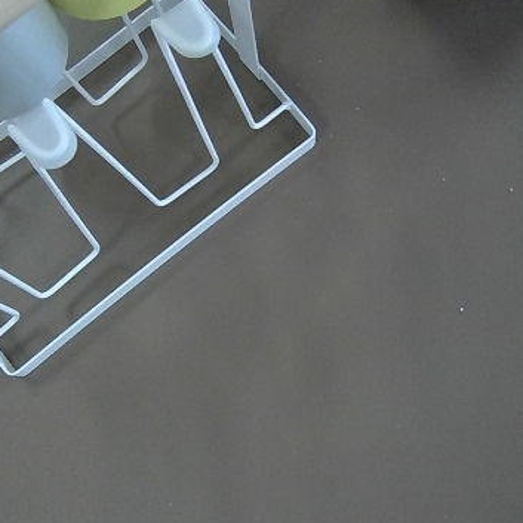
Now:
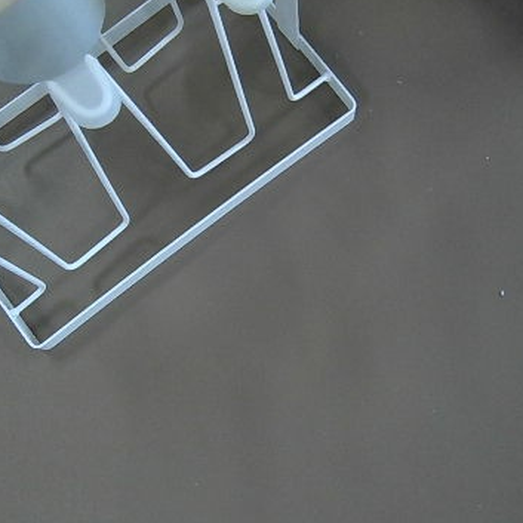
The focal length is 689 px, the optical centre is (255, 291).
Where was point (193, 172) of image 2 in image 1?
[160, 200]
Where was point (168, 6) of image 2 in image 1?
[131, 42]
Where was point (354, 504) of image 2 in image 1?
[324, 519]
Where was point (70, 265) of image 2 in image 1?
[43, 294]
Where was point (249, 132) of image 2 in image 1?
[213, 160]
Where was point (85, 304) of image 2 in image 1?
[58, 331]
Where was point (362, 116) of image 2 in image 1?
[322, 141]
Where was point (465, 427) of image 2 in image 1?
[430, 440]
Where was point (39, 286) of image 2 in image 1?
[13, 315]
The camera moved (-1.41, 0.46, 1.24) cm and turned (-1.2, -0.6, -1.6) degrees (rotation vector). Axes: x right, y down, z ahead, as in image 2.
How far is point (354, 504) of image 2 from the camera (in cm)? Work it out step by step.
Same point in image 1: (324, 519)
Lens distortion: small
Without the rotation = (324, 519) rotated by (1.2, 0.6, 1.6) degrees = (325, 505)
Parallax in x = 325 − 354 = -29 px
Pixels from centre = 325 − 255 = 70 px
Depth = (focal length × move right − pixels from centre × move ahead) / parallax = (689 × (-1.41) − 70 × 1.24) / (-29) = (-971.49 − 86.8) / (-29) = -1058.29 / (-29) = 36.5 cm
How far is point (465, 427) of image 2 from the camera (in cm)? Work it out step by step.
Same point in image 1: (430, 440)
Lens distortion: small
Without the rotation = (430, 440) rotated by (1.2, 0.6, 1.6) degrees = (433, 430)
Parallax in x = 433 − 465 = -32 px
Pixels from centre = 433 − 255 = 178 px
Depth = (focal length × move right − pixels from centre × move ahead) / parallax = (689 × (-1.41) − 178 × 1.24) / (-32) = (-971.49 − 220.72) / (-32) = -1192.21 / (-32) = 37.3 cm
